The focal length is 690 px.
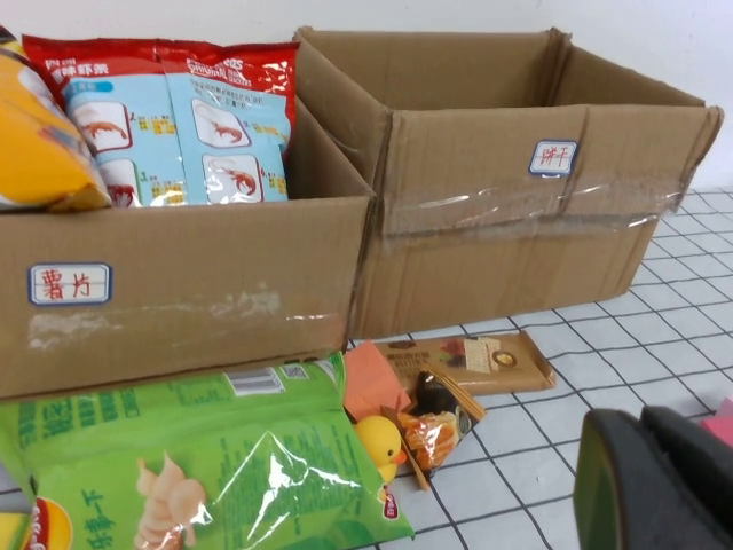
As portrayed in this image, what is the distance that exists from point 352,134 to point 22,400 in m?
0.250

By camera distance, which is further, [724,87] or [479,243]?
[724,87]

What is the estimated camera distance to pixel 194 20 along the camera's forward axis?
1.736 feet

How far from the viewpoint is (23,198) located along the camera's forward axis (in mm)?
307

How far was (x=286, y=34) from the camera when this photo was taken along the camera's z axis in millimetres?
563

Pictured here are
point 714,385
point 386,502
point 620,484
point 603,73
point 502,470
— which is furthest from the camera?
point 603,73

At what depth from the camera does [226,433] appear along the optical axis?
1.142ft

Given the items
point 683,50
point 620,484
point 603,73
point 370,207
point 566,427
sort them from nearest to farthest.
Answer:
point 620,484
point 370,207
point 566,427
point 603,73
point 683,50

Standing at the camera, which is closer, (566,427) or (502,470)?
(502,470)

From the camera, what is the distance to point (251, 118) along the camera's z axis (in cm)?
43.8

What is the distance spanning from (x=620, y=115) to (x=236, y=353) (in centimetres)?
31.0

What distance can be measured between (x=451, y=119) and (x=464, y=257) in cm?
11.7

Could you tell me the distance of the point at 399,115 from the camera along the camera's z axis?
420 millimetres

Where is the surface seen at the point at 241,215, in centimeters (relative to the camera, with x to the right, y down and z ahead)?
(-6.4, -3.6, 36.4)

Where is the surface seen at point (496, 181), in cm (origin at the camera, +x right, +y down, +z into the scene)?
(9.1, -7.0, 47.3)

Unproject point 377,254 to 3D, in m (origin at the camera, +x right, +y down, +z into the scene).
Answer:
(0.010, -0.020, 0.474)

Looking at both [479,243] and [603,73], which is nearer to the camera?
[479,243]

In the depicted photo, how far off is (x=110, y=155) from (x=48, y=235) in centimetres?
7.5

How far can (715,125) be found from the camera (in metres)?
0.535

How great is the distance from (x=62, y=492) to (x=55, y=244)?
115mm

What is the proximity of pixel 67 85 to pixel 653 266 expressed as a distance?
22.00 inches

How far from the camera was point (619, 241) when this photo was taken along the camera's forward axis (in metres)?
0.575

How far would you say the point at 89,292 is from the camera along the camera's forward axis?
0.354m
